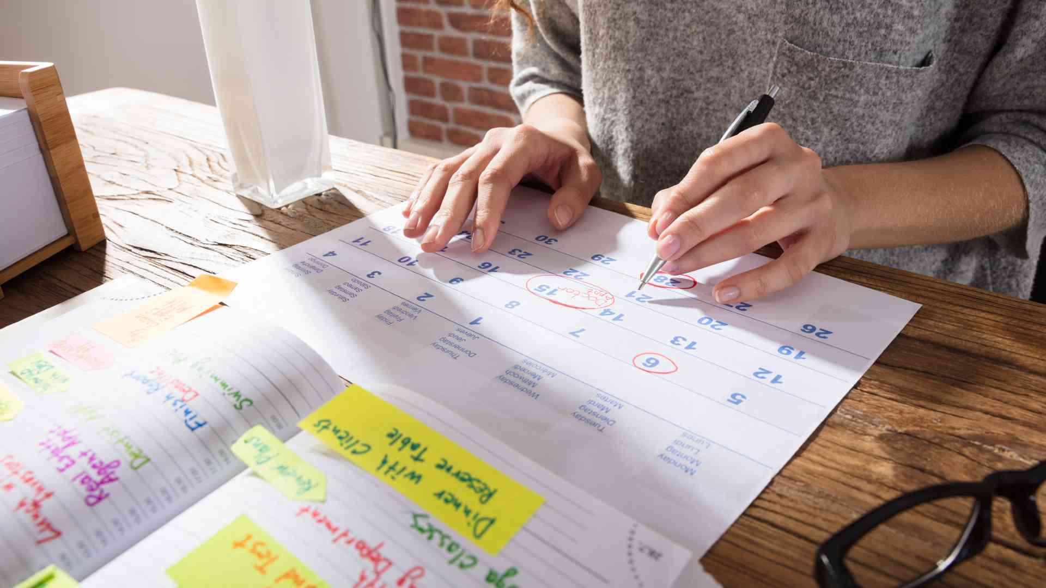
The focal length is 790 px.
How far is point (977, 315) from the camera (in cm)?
34.7
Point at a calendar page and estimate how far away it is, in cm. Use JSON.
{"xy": [588, 350], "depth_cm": 32.7}
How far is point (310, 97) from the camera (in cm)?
46.7
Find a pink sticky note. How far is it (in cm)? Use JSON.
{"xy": [81, 351], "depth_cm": 31.9}
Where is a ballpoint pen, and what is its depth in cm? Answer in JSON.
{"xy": [735, 128], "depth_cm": 42.7}
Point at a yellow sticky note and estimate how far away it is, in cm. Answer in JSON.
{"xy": [424, 467], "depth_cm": 26.4}
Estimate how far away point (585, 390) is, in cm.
30.3
